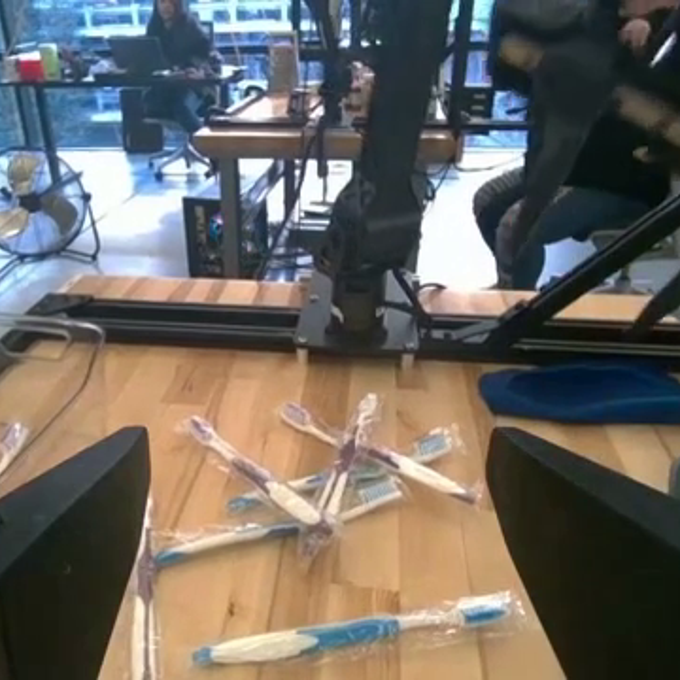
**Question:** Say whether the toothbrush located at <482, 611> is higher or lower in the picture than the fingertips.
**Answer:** Lower.

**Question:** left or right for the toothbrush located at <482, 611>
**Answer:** Right.

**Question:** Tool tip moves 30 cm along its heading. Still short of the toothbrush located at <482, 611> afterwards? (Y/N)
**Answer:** N.

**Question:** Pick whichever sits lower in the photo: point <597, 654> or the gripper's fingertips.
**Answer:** Point <597, 654>.

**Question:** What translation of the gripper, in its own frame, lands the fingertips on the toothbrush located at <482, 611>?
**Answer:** Right by 11.2 cm, then down by 21.4 cm, then forward by 18.7 cm.

